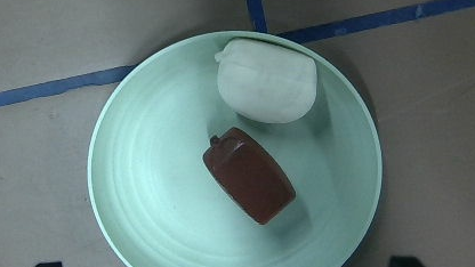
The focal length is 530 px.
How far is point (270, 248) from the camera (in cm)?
38.9
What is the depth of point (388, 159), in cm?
38.1
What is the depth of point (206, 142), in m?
0.378
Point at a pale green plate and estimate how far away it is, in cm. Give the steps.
Pixel: (163, 213)
Edge pixels: (89, 170), (380, 170)
Apparent size = 380 − 89 = 291 px
True size ≈ 19.7 cm
Depth = focal length × true size ÷ apparent size = 530 × 19.7 ÷ 291 = 35.9 cm
